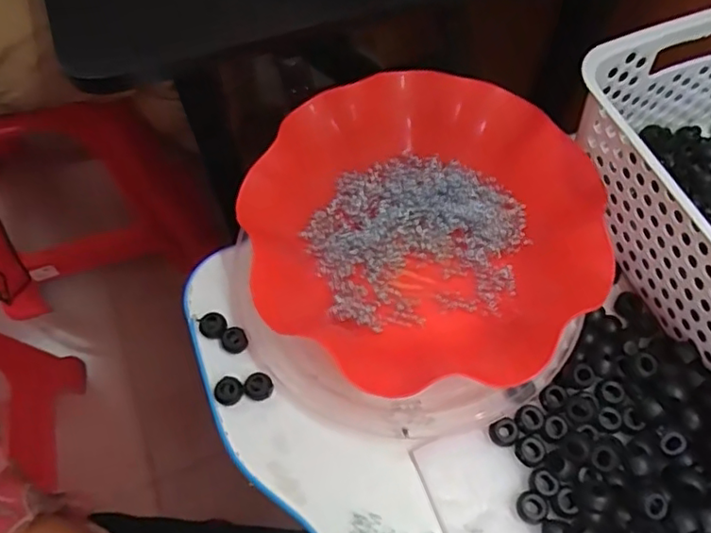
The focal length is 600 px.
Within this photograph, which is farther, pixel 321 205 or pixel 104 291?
pixel 104 291

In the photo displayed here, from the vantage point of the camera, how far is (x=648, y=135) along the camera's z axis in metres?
0.463

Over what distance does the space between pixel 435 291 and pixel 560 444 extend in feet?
0.413

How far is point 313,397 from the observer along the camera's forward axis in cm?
39.2

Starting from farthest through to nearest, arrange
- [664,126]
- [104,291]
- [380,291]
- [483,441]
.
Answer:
[104,291], [664,126], [380,291], [483,441]

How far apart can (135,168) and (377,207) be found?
3.101ft

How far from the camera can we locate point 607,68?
386mm

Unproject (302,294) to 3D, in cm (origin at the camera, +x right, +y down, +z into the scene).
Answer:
(-3.3, 1.8, 37.9)

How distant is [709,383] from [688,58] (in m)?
0.224

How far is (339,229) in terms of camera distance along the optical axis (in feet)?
1.416

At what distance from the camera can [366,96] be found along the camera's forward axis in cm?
42.4

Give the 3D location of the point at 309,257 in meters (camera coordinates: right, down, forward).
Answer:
(-0.032, -0.007, 0.420)

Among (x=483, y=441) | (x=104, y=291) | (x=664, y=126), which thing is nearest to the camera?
(x=483, y=441)

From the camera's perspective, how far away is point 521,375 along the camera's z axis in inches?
13.43

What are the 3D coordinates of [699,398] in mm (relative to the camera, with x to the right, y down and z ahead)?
(204, 78, 357)

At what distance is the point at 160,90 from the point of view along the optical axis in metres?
0.690

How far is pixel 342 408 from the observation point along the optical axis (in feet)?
1.275

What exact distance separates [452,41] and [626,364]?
326 millimetres

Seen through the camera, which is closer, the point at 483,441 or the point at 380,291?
the point at 483,441

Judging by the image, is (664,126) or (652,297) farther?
(664,126)

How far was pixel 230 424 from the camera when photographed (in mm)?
387

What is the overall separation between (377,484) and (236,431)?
0.094 metres

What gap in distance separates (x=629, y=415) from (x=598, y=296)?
0.266 feet
